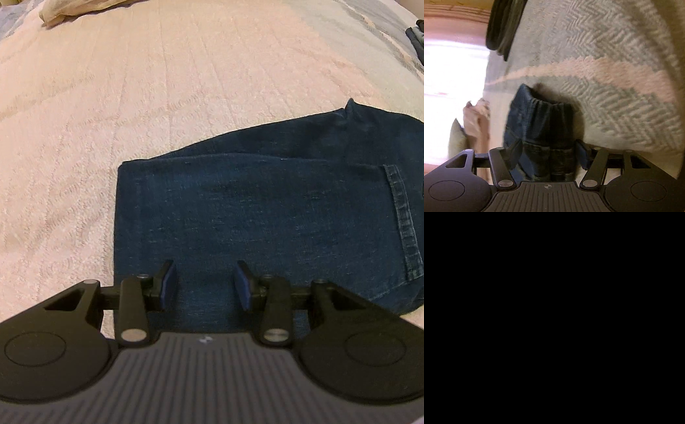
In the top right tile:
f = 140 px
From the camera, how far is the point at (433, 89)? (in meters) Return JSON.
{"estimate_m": 1.131}
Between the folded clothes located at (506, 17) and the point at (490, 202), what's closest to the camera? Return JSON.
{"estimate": "point at (490, 202)"}
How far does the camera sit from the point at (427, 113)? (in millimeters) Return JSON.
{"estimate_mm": 1158}
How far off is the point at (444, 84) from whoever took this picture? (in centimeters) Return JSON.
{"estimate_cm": 116.9}
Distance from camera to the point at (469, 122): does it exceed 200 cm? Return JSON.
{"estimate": false}
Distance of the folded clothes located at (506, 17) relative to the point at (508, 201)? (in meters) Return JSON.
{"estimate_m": 0.532}
